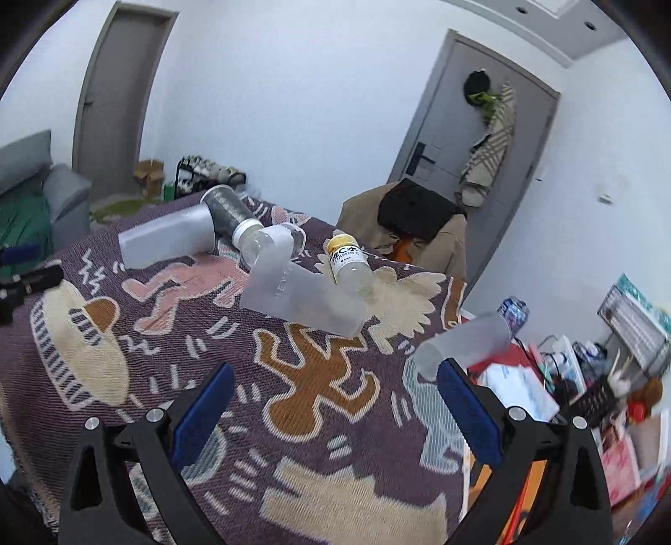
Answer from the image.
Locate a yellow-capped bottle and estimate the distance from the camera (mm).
column 350, row 261, 417 millimetres
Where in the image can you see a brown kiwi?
no brown kiwi in this image
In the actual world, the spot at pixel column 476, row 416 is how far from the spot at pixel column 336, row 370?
238 millimetres
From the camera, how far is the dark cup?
419 millimetres
